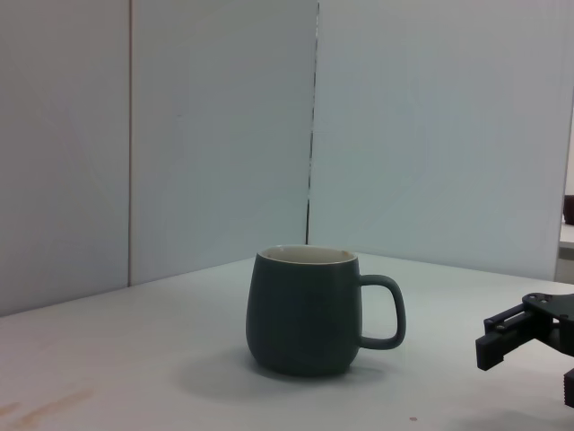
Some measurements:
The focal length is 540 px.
- Need depth of the point at <417, 383> from the camera.
A) 0.408 m B) 1.836 m C) 0.866 m D) 0.192 m
- A)
- Need depth of the point at <21, 111> from the camera.
A) 0.511 m B) 1.110 m
- A)
- Need depth of the point at <358, 136> from the camera.
A) 0.442 m B) 0.892 m
- B)
- Need depth of the point at <337, 13> from the camera.
A) 0.877 m B) 1.808 m
- A)
- Need depth of the point at <92, 405> from the camera.
A) 0.208 m B) 0.623 m C) 0.360 m
- C)
